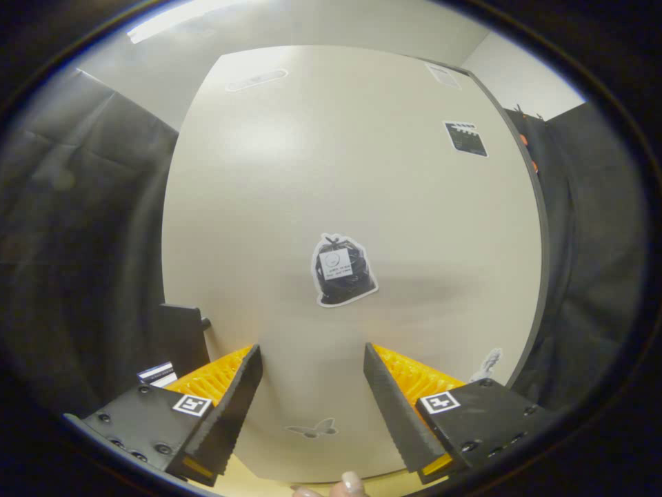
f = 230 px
farther from camera (pixel <153, 277> vs pixel <447, 275>):
Pixel <153, 277>
depth at pixel <445, 229>:
158 mm
pixel <406, 186> range from camera:
162 mm
pixel <432, 236> depth (from camera):
156 mm
pixel <319, 155> depth from viewpoint:
164 mm
3D distance between pixel <432, 236> and pixel <447, 275>:
36 mm
